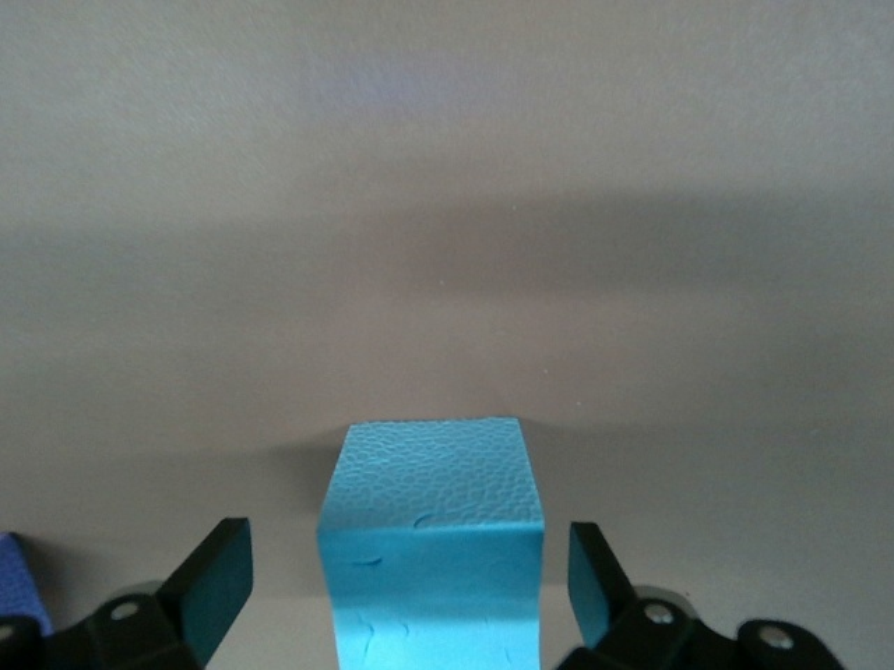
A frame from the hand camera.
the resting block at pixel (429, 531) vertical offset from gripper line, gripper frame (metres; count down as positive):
-0.013
